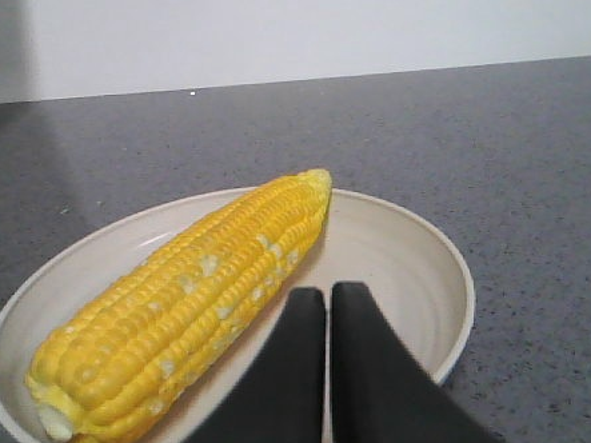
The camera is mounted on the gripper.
The width across the corn works out to 0.047 meters.
The distance from the camera to the plate comes out to 0.321 meters.
From the viewpoint of this photo, the corn is 0.217 meters away.
